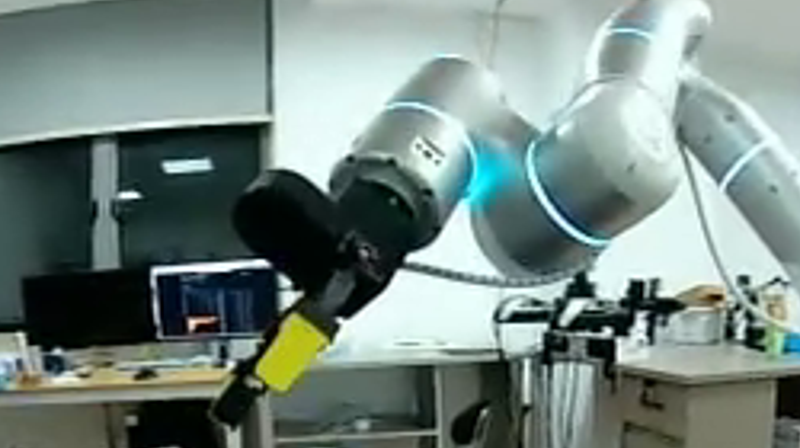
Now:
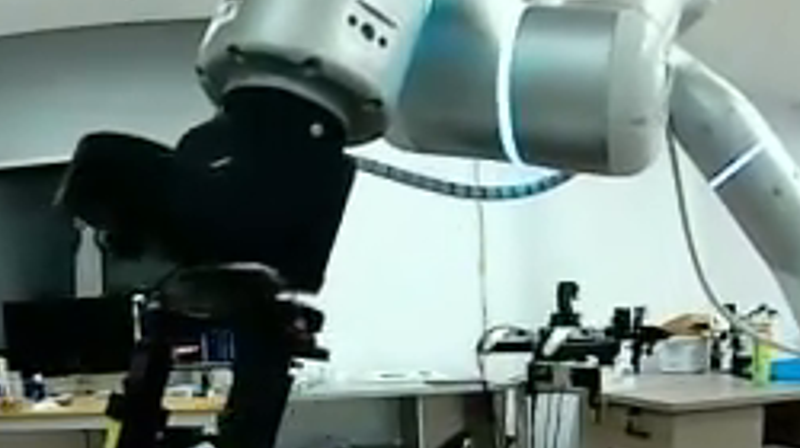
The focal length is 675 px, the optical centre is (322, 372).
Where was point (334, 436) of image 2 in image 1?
[352, 405]
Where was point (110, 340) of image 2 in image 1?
[129, 312]
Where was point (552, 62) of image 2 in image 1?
moved
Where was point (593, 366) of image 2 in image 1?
[608, 337]
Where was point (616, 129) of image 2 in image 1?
moved
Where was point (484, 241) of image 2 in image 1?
hidden
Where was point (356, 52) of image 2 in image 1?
moved
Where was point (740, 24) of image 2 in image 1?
out of view
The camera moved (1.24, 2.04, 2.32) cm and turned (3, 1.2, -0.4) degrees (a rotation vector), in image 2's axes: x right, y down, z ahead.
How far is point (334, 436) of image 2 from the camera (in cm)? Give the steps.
Match in image 1: (352, 405)
Lens distortion: small
With the camera's turn undone = (352, 405) rotated by (-3, -1.2, 0.4) degrees = (338, 441)
Disparity in y = 441 - 436 = 5 px, too small to triangulate
Depth by eye ≈ 274.9 cm
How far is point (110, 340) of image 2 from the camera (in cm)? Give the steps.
Match in image 1: (129, 312)
Lens distortion: small
With the camera's turn undone = (129, 312) rotated by (-3, -1.2, 0.4) degrees = (115, 346)
Disparity in y = 346 - 340 = 6 px, too small to triangulate
Depth by eye ≈ 254.2 cm
